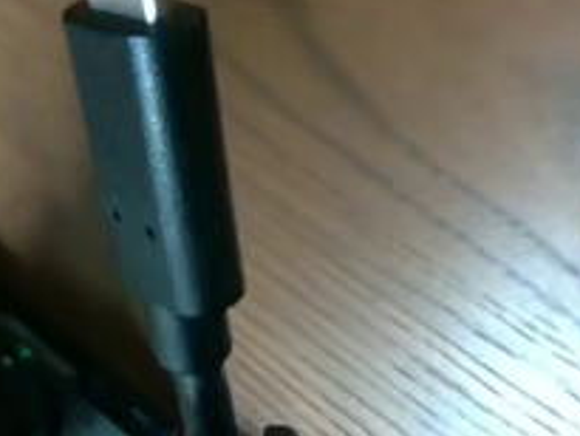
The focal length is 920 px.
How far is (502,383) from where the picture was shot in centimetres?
27.6

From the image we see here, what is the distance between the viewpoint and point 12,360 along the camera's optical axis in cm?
34.9

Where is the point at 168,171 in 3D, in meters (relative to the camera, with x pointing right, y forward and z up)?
(-0.011, 0.082, 0.004)

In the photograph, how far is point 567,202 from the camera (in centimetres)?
26.0

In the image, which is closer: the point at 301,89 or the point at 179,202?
the point at 179,202

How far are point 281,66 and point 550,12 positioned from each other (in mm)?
89

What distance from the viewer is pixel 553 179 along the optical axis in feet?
0.856

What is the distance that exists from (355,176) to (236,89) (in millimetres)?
54

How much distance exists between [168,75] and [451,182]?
0.207 metres

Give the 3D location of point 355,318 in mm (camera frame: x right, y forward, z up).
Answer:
(20, 300, -32)

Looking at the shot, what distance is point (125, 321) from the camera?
0.357 meters

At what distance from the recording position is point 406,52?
0.280 m

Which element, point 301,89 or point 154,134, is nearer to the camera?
point 154,134

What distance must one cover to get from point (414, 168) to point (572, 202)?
47 millimetres

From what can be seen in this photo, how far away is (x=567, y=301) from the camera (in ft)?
0.863

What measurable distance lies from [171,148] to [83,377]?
28.1cm

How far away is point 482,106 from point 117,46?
20.5 cm

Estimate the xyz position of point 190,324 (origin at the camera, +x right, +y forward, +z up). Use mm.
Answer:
(-10, 88, -10)

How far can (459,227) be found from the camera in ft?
0.911

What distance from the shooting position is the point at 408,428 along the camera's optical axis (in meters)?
0.294
